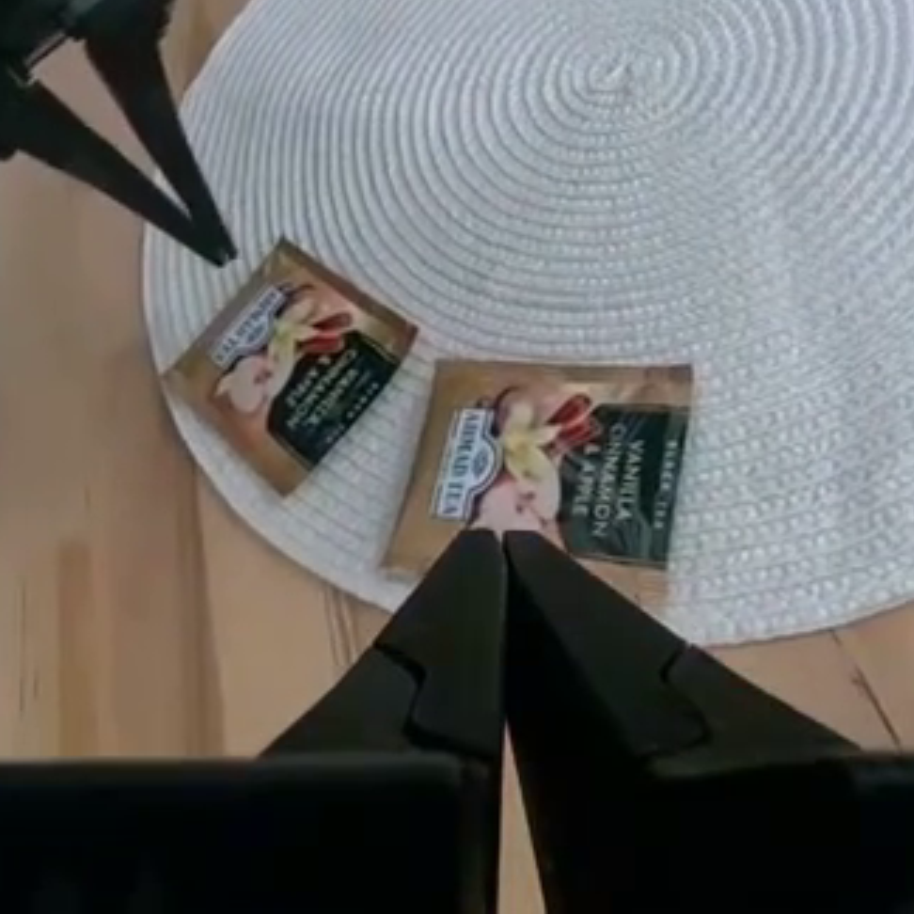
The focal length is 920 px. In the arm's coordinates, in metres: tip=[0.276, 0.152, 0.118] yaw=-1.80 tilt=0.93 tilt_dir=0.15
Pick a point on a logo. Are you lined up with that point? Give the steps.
Logo: pixel (469, 458)
Where the gripper would land, going straight down: (711, 717)
Gap right in the picture ≈ -0.055 m
Gap up in the picture ≈ 0.071 m
Picture right, in the arm's axes = (cos(yaw), sin(yaw)) = (cos(-1.80), sin(-1.80)) = (-0.227, -0.974)
Picture up, in the arm's axes = (-sin(yaw), cos(yaw)) = (0.974, -0.227)
Move = gap right * picture right + gap up * picture up = -0.055 * (-0.227, -0.974) + 0.071 * (0.974, -0.227) = (0.082, 0.037) m
Target = tip + move = (0.276, 0.152) + (0.082, 0.037) = (0.358, 0.189) m
Distance to move = sqrt(0.082^2 + 0.037^2) = 0.090 m
Lined up (within 0.02 m)? 0.090 >= 0.02, so no
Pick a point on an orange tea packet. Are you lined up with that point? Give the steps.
Orange tea packet: pixel (291, 359)
Where the gripper would land, going straight down: (711, 717)
Gap right in the picture ≈ -0.112 m
Gap up in the picture ≈ 0.115 m
Picture right, in the arm's axes = (cos(yaw), sin(yaw)) = (cos(-1.80), sin(-1.80)) = (-0.227, -0.974)
Picture up, in the arm's axes = (-sin(yaw), cos(yaw)) = (0.974, -0.227)
Move = gap right * picture right + gap up * picture up = -0.112 * (-0.227, -0.974) + 0.115 * (0.974, -0.227) = (0.137, 0.083) m
Target = tip + move = (0.276, 0.152) + (0.137, 0.083) = (0.413, 0.235) m
Distance to move = sqrt(0.137^2 + 0.083^2) = 0.160 m
Lined up (within 0.02 m)? 0.160 >= 0.02, so no
